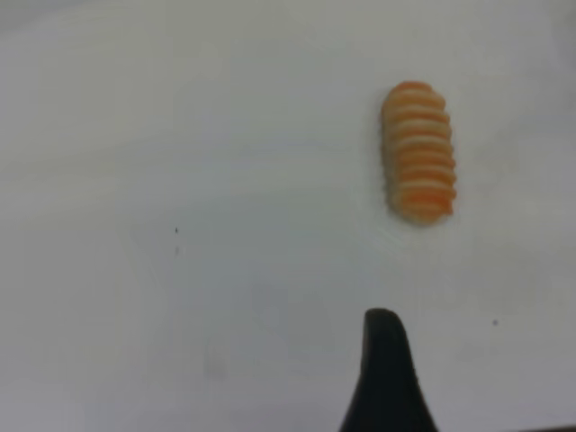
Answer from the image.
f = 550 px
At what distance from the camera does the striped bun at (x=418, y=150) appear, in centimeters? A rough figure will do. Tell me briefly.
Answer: 51 centimeters.
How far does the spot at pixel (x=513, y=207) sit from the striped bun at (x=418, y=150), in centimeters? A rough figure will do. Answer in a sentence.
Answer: The distance is about 11 centimeters.
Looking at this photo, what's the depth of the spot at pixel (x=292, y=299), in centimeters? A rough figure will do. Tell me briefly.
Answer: Approximately 49 centimeters.
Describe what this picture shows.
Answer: An orange, ridged object with pale stripes lies on a whitish surface marked with a few small dark specks, with a dark gripper finger reaching in from the bottom edge.
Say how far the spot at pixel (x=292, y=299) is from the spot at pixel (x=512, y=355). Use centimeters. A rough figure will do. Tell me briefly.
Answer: About 19 centimeters apart.
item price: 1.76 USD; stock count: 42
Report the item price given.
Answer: 1.76 USD
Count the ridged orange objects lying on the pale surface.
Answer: There is one ridged orange object.
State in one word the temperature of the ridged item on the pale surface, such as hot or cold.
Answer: Unknown; the photo can't show its temperature.
